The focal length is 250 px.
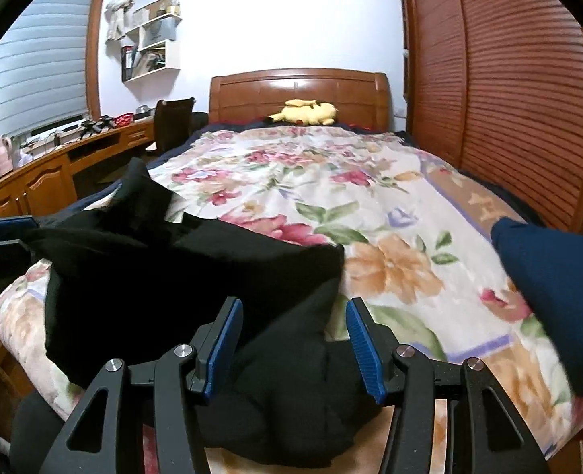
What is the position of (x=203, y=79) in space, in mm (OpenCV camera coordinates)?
(-656, -1170, 1538)

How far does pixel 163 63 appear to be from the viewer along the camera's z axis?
143.1cm

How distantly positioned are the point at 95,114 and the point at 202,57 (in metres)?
1.033

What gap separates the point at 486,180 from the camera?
1.885ft

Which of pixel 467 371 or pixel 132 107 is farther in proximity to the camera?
pixel 132 107

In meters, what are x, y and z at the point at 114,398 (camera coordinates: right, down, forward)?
(-0.053, 0.048, 0.050)

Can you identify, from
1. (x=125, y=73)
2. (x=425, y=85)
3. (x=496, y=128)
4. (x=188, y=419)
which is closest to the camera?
(x=188, y=419)

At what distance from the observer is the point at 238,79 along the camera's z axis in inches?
59.52

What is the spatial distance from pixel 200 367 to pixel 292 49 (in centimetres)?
196.0

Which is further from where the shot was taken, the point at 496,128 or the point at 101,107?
the point at 101,107

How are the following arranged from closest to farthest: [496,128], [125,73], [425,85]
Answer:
[496,128] → [425,85] → [125,73]

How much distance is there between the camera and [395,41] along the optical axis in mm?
1380

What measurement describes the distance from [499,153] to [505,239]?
419mm

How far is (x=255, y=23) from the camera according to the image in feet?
4.425

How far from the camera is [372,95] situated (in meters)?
1.530

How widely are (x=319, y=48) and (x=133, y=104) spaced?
1.523 metres

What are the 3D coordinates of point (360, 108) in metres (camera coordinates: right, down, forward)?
(0.482, -0.907, 1.577)

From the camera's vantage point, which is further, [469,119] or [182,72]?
[182,72]

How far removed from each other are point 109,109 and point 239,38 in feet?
4.043

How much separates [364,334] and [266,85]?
1808mm

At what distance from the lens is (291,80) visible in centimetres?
150.4

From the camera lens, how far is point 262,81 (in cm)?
150.9

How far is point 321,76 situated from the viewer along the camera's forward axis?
58.60 inches
